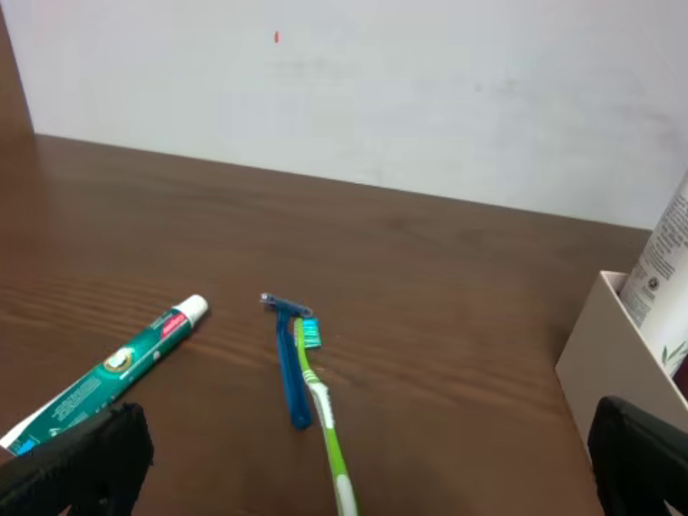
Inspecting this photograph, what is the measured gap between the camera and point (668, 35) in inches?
18.46

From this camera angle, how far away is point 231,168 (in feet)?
2.07

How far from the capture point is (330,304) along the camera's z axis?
1.311ft

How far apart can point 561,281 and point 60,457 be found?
0.47 m

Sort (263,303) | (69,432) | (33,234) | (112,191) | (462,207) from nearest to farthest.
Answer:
1. (69,432)
2. (263,303)
3. (33,234)
4. (112,191)
5. (462,207)

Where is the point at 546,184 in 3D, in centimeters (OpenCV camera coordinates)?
(25.5, -9.3, 57.6)

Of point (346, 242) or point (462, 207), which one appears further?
point (462, 207)

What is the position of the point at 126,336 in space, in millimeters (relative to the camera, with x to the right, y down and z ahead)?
(-160, 58, 348)

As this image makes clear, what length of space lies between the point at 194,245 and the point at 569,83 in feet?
1.45

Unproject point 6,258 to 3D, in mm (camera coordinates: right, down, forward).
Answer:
(-299, 1, 418)

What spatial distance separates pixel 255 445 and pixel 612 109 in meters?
0.51

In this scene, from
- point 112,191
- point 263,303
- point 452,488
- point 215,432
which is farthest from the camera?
point 112,191

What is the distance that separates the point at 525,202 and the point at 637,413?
0.55m

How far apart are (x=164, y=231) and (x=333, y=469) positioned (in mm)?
318

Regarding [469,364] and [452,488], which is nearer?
[452,488]

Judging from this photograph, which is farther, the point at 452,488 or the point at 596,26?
the point at 596,26

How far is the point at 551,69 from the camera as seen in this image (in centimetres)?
50.7

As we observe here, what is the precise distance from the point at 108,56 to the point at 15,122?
0.563 feet

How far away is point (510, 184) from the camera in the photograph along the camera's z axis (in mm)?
584

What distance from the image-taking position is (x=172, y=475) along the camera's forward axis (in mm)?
259

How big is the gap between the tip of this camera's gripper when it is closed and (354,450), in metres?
0.20

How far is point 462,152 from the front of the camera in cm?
57.4

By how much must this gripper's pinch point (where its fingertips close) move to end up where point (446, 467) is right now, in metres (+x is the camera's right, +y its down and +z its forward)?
(0.059, 0.091, 0.179)

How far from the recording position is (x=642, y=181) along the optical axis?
21.72 inches

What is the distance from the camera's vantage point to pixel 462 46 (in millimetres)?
512

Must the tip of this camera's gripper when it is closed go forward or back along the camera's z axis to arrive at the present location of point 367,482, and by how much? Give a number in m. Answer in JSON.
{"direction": "forward", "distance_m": 0.169}

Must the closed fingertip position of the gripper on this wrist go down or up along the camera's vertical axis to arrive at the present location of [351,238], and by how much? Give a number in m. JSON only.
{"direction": "up", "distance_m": 0.055}
